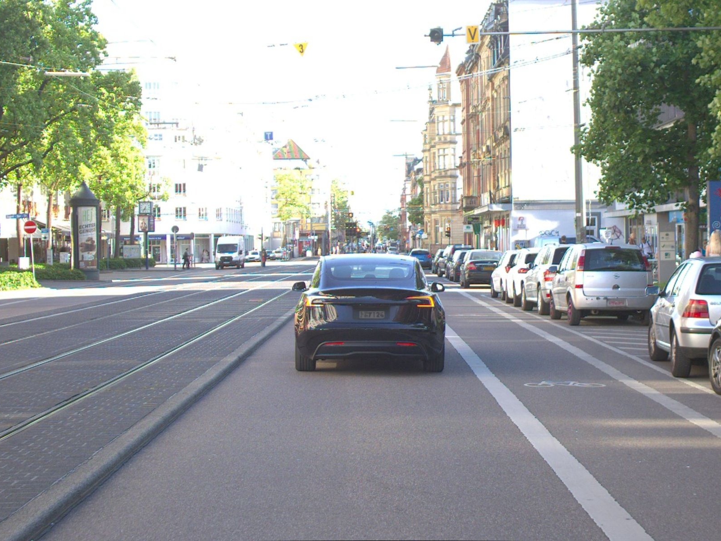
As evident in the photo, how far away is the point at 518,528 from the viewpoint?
884 cm

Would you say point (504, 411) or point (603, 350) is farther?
point (603, 350)

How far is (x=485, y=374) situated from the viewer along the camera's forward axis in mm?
19509

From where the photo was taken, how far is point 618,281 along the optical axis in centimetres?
2989

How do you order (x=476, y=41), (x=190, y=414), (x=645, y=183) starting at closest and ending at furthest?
(x=190, y=414) → (x=476, y=41) → (x=645, y=183)

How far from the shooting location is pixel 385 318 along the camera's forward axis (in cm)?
1783

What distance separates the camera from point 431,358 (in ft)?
58.9

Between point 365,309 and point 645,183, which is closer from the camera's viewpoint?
point 365,309

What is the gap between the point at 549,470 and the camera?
36.2ft

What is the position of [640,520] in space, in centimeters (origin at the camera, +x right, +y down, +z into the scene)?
(167, 148, 919)

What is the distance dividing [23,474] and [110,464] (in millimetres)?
639

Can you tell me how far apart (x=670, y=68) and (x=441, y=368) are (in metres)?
28.1

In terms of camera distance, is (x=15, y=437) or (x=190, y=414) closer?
(x=15, y=437)

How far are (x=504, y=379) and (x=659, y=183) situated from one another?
27047 mm

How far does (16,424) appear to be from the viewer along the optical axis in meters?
13.6

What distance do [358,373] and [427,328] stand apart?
0.95m

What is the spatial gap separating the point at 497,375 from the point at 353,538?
36.0 feet

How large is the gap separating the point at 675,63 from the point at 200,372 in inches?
1111

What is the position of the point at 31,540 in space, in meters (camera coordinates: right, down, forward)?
(-1.68, 1.37, 7.93)

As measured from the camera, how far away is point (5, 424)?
13.6 m

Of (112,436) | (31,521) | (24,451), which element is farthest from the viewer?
(112,436)

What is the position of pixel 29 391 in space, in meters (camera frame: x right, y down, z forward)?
(-3.60, 1.31, 16.87)

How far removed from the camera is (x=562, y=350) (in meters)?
24.0
